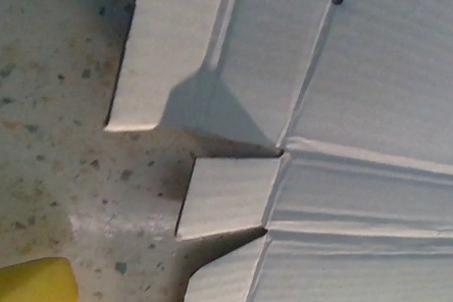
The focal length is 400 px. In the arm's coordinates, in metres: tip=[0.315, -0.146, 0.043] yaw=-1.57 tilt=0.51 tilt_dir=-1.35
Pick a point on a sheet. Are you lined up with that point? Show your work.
Sheet: pixel (429, 45)
Going straight down, the gripper lands at: (219, 215)
Error right in the picture ≈ 0.076 m
Error up in the picture ≈ 0.046 m
Picture right, in the arm's axes = (cos(yaw), sin(yaw)) = (cos(-1.57), sin(-1.57)) = (0.001, -1.000)
Picture up, in the arm's axes = (-sin(yaw), cos(yaw)) = (1.000, 0.001)
Move = error right * picture right + error up * picture up = 0.076 * (0.001, -1.000) + 0.046 * (1.000, 0.001) = (0.046, -0.076) m
Target = tip + move = (0.315, -0.146) + (0.046, -0.076) = (0.361, -0.222) m
Length of the move = sqrt(0.046^2 + (-0.076)^2) = 0.089 m
Lined up (within 0.02 m)? 0.089 >= 0.02, so no
